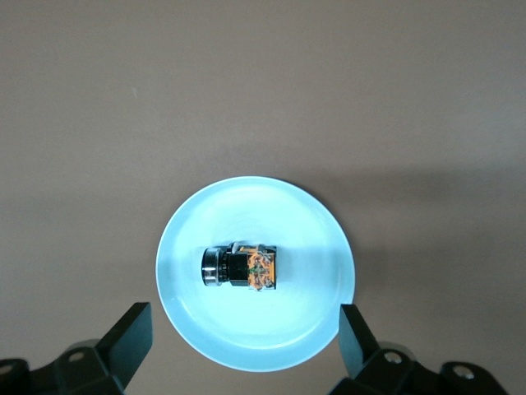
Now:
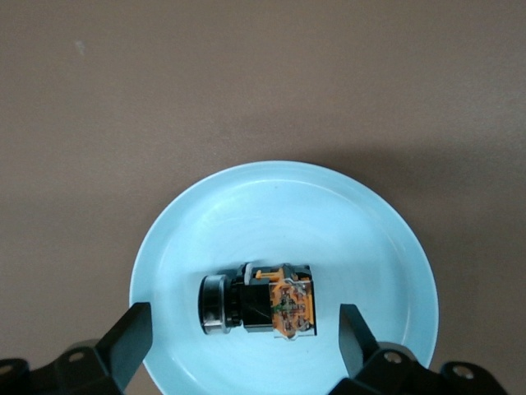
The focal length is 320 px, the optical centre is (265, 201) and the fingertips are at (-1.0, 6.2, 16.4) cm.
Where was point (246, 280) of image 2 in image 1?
[233, 251]
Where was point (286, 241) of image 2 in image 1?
[262, 229]
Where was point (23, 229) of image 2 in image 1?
[84, 211]
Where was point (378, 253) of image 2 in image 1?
[322, 242]
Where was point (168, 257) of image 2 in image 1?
[183, 235]
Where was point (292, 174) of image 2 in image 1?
[269, 186]
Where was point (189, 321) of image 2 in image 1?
[193, 278]
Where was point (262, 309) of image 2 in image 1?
[241, 270]
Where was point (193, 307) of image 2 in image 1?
[197, 268]
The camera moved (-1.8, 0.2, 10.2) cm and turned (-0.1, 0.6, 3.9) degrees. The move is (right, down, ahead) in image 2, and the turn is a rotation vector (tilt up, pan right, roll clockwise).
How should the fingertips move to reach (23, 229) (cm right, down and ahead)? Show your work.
Same point in image 1: (84, 211)
Lens distortion: small
With the camera's turn undone = (84, 211) rotated by (0.1, -0.6, -3.9) degrees = (81, 223)
Parallax in x = 81 − 23 = 58 px
Pixels from centre = 81 − 265 = -184 px
Depth = (focal length × move right − pixels from centre × move ahead) / parallax = (320 × (-1.8) − (-184) × 10.2) / 58 = (-576 − (-1876.8)) / 58 = 1300.8 / 58 = 22.4 cm
Right of the camera ≈ -17.2 cm
Down from the camera ≈ 2.0 cm
Offset = (right, down, depth) − fingertips = (-17.2, 2.0, 22.4) − (-1.0, 6.2, 16.4) = (-16.2, -4.2, 6.0) cm
Is that point where the fingertips would close? no
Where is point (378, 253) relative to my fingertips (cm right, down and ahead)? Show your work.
Same point in image 1: (322, 242)
Lens distortion: small
With the camera's turn undone = (322, 242) rotated by (0.1, -0.6, -3.9) degrees = (321, 238)
Parallax in x = 321 − 378 = -57 px
Pixels from centre = 321 − 265 = 56 px
Depth = (focal length × move right − pixels from centre × move ahead) / parallax = (320 × (-1.8) − 56 × 10.2) / (-57) = (-576 − 571.2) / (-57) = -1147.2 / (-57) = 20.1 cm
Right of the camera = (x − centre x) × depth / focal length = (378 − 265) × 20.1 / 320 = 7.1 cm
Down from the camera = (y − centre y) × depth / focal length = (253 − 201) × 20.1 / 320 = 3.3 cm
Offset = (right, down, depth) − fingertips = (7.1, 3.3, 20.1) − (-1.0, 6.2, 16.4) = (8.1, -2.9, 3.7) cm
Is that point where the fingertips would close? no
